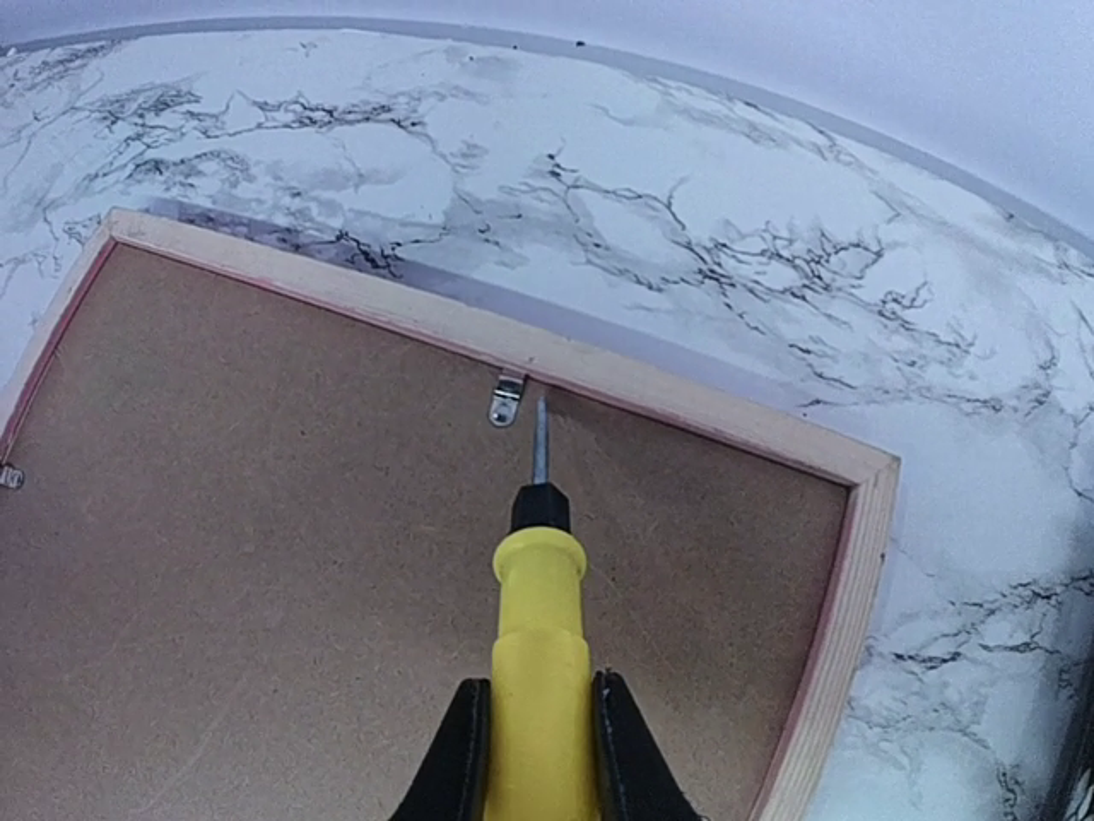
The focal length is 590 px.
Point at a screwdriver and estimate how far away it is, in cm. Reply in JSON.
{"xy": [541, 779], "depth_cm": 6.4}
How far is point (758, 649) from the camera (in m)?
0.16
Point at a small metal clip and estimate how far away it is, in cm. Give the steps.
Location: (506, 394)
Opposite edges: (499, 427), (512, 374)
Size in pixels = √((512 − 499)² + (427 − 374)²) = 55 px
Real size ≈ 1.7 cm
Distance = focal length × real size ÷ size in pixels = 590 × 1.7 ÷ 55 = 18.2 cm
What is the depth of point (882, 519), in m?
0.17
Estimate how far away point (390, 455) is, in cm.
17.9
